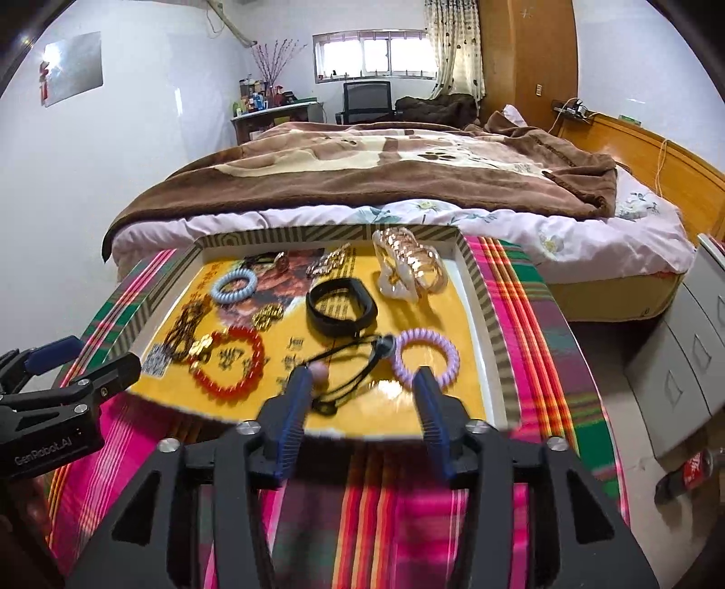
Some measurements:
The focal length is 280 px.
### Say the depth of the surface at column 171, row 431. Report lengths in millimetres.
approximately 162 millimetres

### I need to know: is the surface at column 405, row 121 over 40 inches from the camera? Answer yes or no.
yes

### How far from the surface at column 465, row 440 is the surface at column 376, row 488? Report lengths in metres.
approximately 0.095 metres

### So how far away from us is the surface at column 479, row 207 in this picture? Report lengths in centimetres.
approximately 55.4 centimetres

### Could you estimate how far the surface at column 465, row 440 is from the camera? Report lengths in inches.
approximately 2.9 inches

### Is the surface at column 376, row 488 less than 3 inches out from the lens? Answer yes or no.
no

